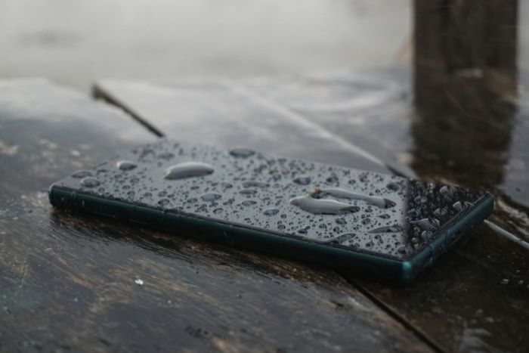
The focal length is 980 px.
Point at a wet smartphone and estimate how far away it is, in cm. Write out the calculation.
Position in the image: (279, 206)
Edges: (52, 185), (487, 215)
Span in the image = √((487 − 52)² + (215 − 185)²) = 436 px
True span ≈ 15.3 cm
Distance = focal length × true span / span in the image = 980 × 15.3 / 436 = 34.4 cm
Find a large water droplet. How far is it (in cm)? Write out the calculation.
Position in the image: (357, 196)
Edges: (320, 190), (394, 204)
Span in the image = √((394 − 320)² + (204 − 190)²) = 75 px
True span ≈ 2.7 cm
Distance = focal length × true span / span in the image = 980 × 2.7 / 75 = 35.3 cm
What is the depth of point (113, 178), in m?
0.374
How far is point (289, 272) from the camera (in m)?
0.318
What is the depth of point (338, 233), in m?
0.321
